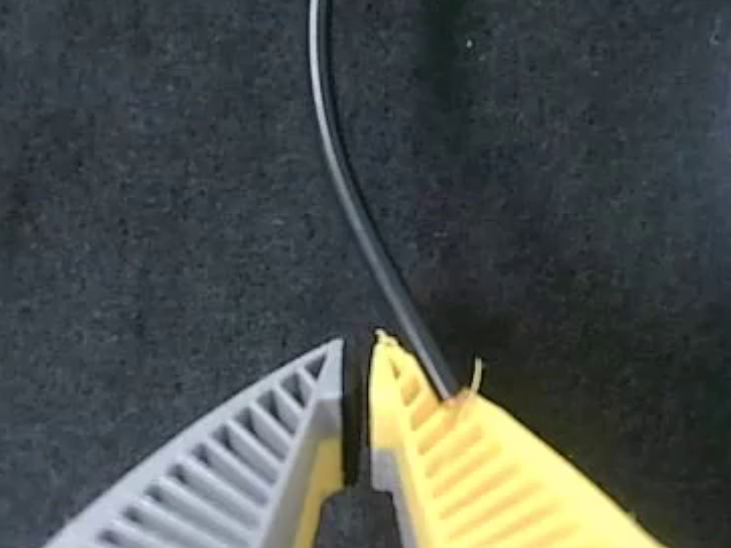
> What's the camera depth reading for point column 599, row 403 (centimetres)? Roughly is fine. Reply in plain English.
13 centimetres or so.
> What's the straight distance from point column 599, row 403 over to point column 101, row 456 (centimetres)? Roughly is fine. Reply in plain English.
Straight line: 8 centimetres.
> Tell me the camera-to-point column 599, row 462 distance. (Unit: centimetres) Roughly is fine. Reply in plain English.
It's 13 centimetres away.
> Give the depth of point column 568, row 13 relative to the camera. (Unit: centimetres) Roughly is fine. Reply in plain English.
Somewhere near 13 centimetres.
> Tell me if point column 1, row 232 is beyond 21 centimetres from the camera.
no
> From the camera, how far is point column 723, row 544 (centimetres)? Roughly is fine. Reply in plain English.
Depth: 13 centimetres.
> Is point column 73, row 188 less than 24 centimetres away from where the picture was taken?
yes
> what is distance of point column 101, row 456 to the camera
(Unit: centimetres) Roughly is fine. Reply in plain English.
I'd estimate 14 centimetres.
